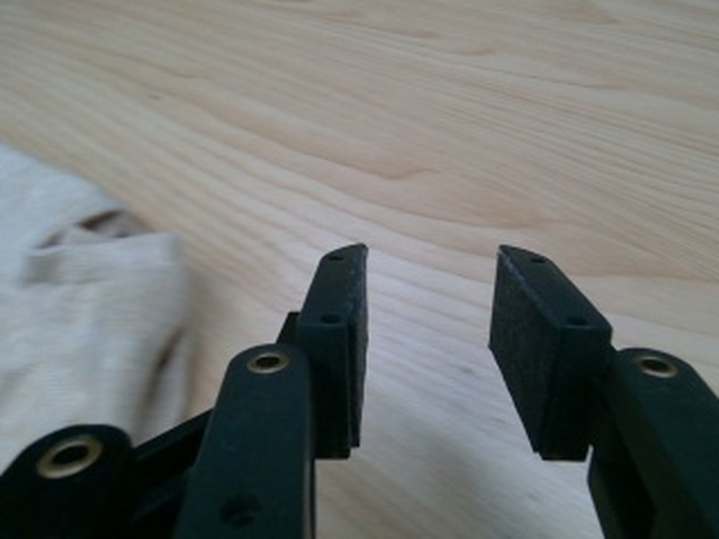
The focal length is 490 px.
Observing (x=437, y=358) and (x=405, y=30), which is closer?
(x=437, y=358)

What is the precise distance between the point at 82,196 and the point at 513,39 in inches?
8.50

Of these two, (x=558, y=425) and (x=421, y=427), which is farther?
(x=421, y=427)

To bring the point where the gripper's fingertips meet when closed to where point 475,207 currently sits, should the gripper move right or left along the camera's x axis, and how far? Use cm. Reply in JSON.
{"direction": "right", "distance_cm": 2.7}

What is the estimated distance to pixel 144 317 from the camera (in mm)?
148

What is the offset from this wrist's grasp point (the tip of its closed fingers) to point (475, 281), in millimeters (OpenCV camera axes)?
(22, -2, 48)

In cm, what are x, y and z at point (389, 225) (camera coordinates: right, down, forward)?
(1.1, -1.6, 17.7)

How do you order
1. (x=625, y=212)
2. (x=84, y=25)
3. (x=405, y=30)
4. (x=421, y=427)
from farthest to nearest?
(x=84, y=25) → (x=405, y=30) → (x=625, y=212) → (x=421, y=427)

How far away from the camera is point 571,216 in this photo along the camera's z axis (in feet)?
0.573

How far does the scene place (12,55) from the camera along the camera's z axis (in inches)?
10.61

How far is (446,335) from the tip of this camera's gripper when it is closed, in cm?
4.1

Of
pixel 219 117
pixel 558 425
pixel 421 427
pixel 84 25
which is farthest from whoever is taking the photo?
pixel 84 25

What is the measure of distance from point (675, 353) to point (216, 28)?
27.0cm

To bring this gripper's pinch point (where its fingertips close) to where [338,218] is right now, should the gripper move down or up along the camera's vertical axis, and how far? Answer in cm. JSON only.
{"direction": "up", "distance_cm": 2.5}

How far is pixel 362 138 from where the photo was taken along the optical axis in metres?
0.209

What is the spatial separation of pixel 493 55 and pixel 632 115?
2.96 inches

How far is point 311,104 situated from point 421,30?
85 mm

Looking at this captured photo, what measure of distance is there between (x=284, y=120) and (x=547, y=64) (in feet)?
0.434

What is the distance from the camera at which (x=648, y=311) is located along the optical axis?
14.9cm

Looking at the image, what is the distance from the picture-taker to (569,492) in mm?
120

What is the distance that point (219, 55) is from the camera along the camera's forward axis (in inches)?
10.10

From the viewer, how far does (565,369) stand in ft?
0.237

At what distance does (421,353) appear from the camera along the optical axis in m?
0.146

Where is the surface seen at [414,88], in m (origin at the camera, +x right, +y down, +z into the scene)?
(0.026, -0.085, 0.229)

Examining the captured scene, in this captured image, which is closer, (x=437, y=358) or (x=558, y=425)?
(x=558, y=425)

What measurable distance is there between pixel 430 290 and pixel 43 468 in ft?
0.391

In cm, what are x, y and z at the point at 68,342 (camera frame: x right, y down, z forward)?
(-8.6, 2.2, 15.0)
